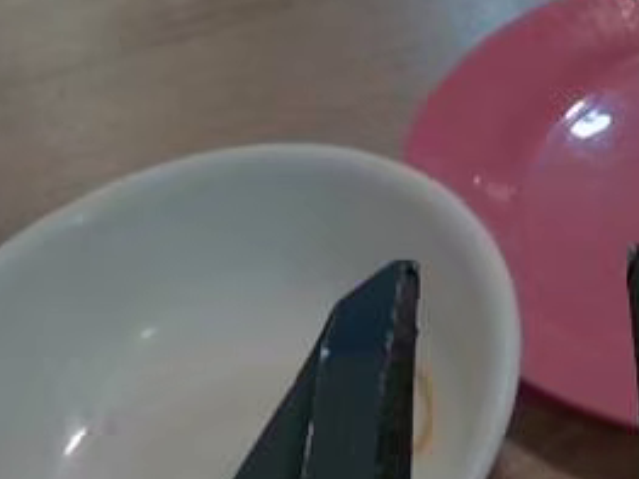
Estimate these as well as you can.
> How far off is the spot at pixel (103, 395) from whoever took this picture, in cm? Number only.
27
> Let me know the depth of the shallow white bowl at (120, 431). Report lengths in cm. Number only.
27
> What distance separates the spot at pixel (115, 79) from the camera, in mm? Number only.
441
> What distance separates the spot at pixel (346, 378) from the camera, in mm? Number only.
85
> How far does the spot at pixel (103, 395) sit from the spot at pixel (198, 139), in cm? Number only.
14
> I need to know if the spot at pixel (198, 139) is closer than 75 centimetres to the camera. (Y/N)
Y
